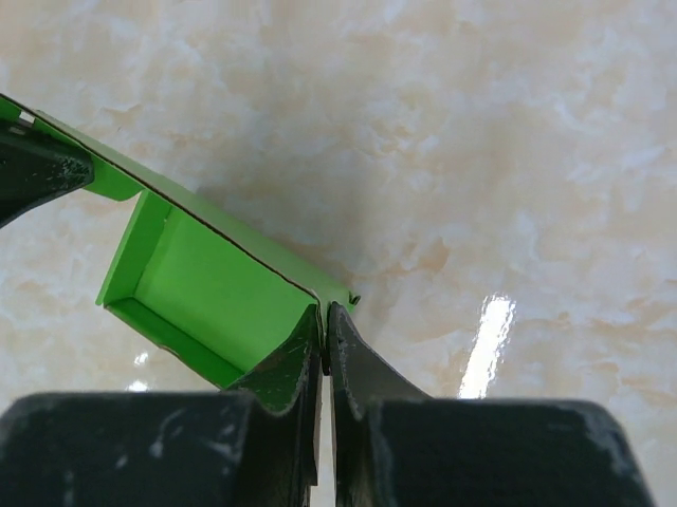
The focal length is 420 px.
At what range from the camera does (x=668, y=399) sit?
224 millimetres

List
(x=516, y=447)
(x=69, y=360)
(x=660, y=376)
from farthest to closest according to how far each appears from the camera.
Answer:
(x=69, y=360) > (x=660, y=376) > (x=516, y=447)

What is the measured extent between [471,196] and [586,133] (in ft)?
0.236

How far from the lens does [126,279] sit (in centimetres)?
25.4

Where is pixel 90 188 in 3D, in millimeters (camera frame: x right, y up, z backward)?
(-109, 30, -181)

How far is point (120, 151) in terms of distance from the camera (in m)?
0.263

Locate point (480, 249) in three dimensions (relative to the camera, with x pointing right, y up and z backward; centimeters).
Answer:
(8.1, 0.4, -23.6)

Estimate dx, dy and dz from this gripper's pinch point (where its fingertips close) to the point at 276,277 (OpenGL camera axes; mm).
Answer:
(-33, 8, -95)

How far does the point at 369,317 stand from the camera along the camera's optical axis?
0.243 m

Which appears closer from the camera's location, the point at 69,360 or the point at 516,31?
the point at 516,31

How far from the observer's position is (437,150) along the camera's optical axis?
239 mm

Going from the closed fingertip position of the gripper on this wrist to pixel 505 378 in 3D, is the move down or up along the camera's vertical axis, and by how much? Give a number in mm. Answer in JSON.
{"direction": "down", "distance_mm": 49}

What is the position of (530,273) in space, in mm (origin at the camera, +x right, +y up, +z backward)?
(108, -9, -232)

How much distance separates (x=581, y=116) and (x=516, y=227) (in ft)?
0.233

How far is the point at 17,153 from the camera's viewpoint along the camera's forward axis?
13.9 centimetres

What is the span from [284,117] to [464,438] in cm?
24.3

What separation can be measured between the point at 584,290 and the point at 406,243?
0.334 feet

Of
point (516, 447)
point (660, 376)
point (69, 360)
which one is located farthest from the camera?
point (69, 360)

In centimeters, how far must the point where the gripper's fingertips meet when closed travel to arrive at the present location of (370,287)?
9.7

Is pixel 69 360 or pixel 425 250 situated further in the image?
pixel 69 360

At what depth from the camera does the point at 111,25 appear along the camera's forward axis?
26.4 cm

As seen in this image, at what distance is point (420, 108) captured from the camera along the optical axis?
240mm

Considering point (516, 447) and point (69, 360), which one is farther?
point (69, 360)

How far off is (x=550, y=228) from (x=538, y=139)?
0.051m

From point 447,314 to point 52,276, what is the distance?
25.3 centimetres

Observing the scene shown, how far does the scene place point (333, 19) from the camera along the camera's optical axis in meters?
0.246

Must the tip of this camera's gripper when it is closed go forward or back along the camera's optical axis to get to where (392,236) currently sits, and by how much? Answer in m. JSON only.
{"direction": "forward", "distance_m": 0.093}
